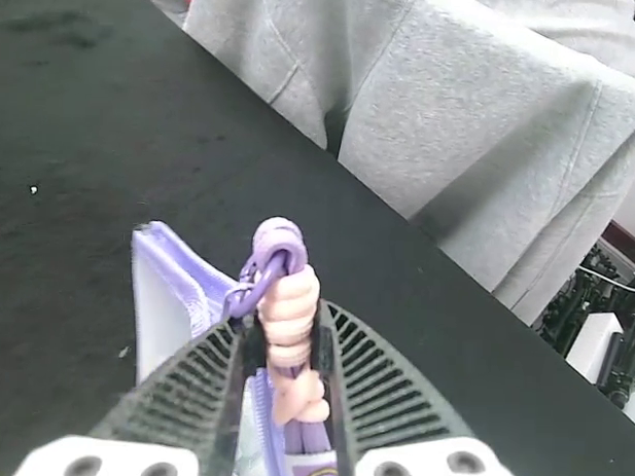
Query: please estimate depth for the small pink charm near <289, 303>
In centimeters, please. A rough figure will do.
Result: 13 cm
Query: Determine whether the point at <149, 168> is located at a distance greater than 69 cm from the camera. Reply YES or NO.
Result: NO
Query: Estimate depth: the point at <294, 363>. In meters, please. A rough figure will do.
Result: 0.13 m
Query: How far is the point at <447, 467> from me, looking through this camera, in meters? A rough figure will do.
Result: 0.08 m
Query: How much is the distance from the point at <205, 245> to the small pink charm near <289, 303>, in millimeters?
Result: 322 mm
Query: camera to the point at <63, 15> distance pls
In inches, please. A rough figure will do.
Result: 22 in
